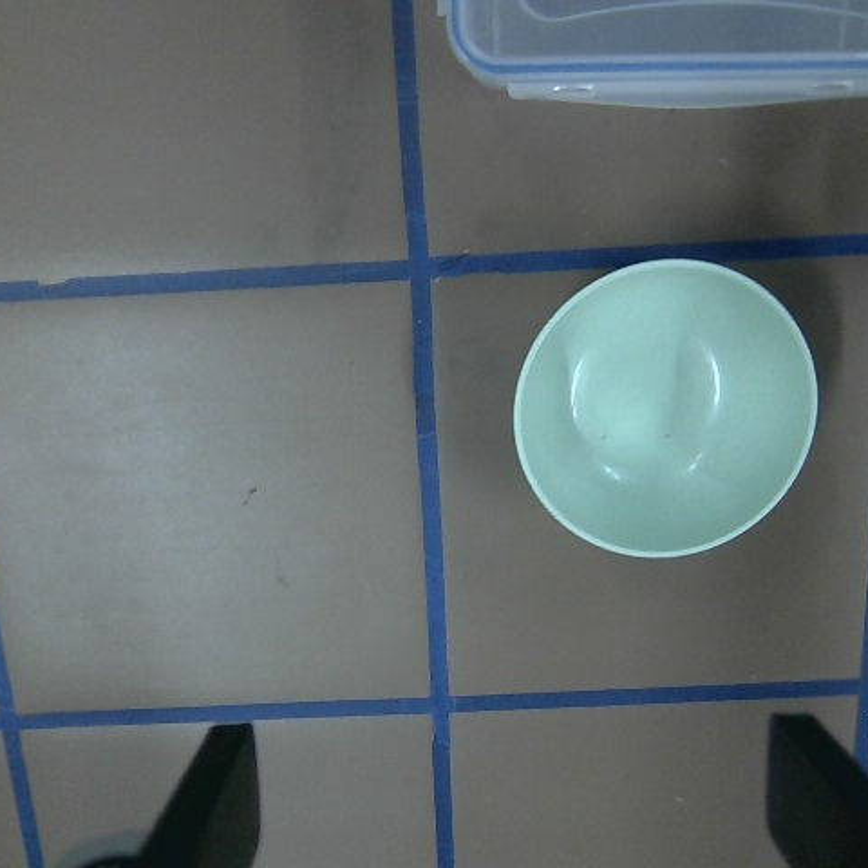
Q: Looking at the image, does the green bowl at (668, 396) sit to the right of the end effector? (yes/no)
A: Yes.
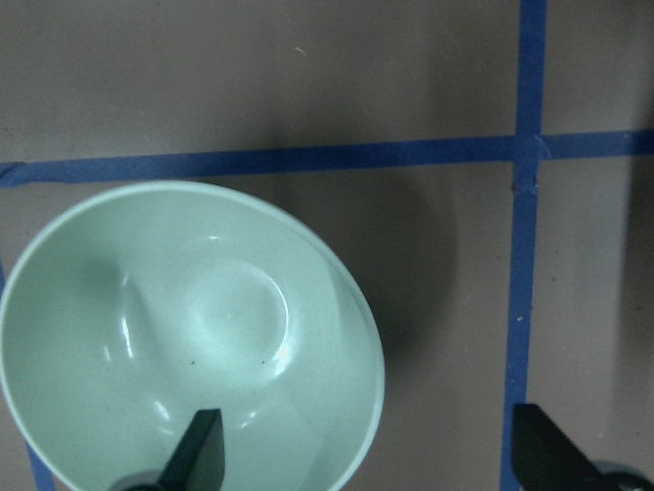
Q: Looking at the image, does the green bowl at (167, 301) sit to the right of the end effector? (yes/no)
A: No.
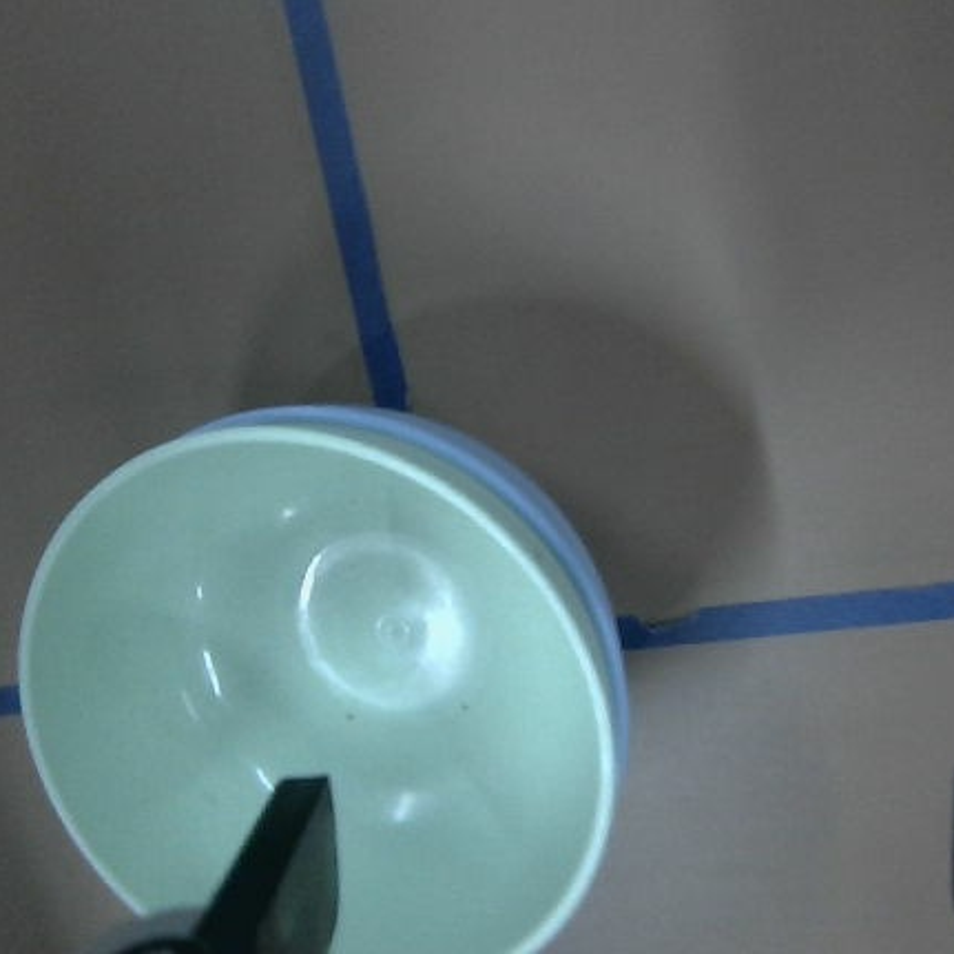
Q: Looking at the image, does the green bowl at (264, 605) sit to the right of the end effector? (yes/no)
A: No.
